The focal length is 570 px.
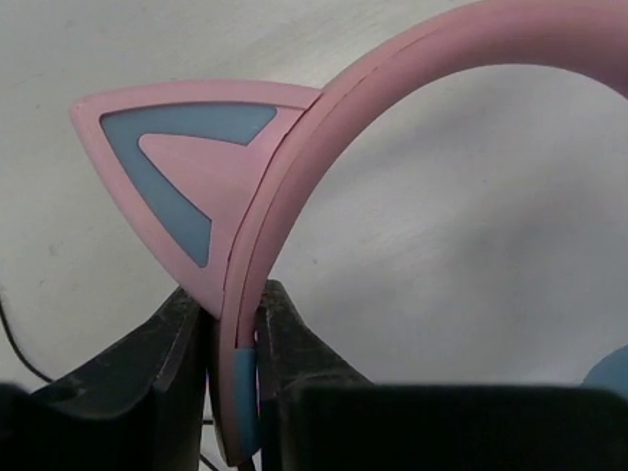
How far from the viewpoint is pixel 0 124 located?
0.955 feet

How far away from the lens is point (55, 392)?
7.2cm

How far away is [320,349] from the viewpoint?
0.316 feet

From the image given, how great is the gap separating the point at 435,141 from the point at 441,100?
0.069 ft

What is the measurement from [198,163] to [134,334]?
0.038 meters

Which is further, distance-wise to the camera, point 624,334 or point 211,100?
point 624,334

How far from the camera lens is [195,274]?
0.117 meters

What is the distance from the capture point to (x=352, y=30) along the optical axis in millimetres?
288

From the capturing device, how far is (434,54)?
119 mm

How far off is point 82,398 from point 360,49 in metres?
0.254

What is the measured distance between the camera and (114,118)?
114mm

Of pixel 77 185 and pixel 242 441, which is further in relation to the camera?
pixel 77 185

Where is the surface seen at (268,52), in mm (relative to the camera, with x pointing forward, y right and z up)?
(289, -24, 94)

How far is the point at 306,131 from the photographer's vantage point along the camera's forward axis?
0.387ft

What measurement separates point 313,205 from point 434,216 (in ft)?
0.207

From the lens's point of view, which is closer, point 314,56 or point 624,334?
point 314,56

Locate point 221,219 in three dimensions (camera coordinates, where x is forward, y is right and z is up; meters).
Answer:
(0.118, -0.020, 0.003)

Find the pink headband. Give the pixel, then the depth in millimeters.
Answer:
(440, 33), 119 millimeters

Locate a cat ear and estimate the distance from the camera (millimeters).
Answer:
(183, 157), 117 millimeters
